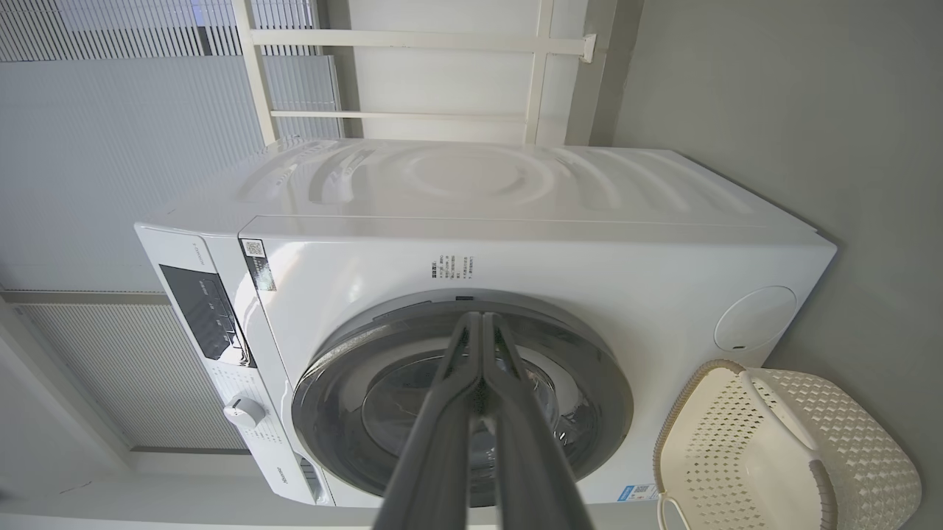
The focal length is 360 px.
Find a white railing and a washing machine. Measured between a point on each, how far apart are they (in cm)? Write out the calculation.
White railing: pixel (538, 45), depth ≈ 89.6 cm
Washing machine: pixel (328, 255), depth ≈ 36.0 cm
Difference in the image plane ≈ 62.4 cm
Depth difference = 89.6 - 36.0 = 53.6 cm
Straight-line distance = √(difference in the image plane² + depth difference²) = √(62.4² + 53.6²) = 82.3 cm
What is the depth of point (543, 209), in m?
0.420
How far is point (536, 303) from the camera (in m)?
0.383
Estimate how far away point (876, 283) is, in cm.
35.4
